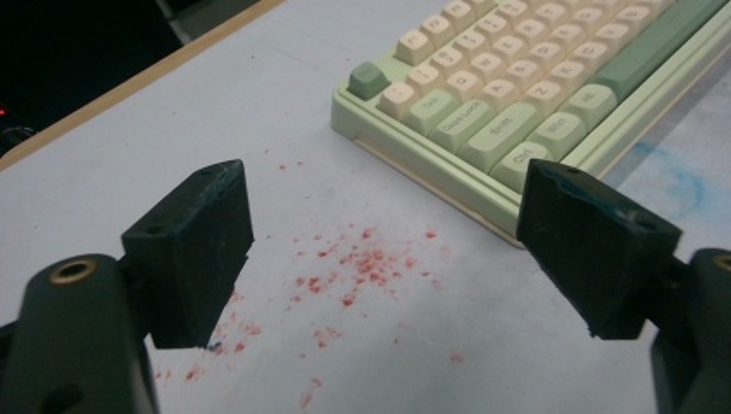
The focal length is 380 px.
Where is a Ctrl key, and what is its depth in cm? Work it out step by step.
Position in the image: (369, 81)
Edge pixels: (352, 92), (380, 69)
Size in the image = √((380 − 352)² + (92 − 69)²) = 36 px
Physical size ≈ 2.0 cm
Distance from the camera = focal length × physical size / size in the image = 380 × 2.0 / 36 = 21.1 cm
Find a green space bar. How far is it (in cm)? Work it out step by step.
Position in the image: (633, 64)
Edge pixels: (646, 28), (671, 55)
Size in the image = √((671 − 646)² + (55 − 28)²) = 37 px
Physical size ≈ 1.8 cm
Distance from the camera = focal length × physical size / size in the image = 380 × 1.8 / 37 = 18.5 cm
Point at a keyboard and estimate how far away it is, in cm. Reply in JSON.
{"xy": [519, 81], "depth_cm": 18.8}
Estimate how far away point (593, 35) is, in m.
0.196
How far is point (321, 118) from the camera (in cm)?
26.2
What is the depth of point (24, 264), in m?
0.241
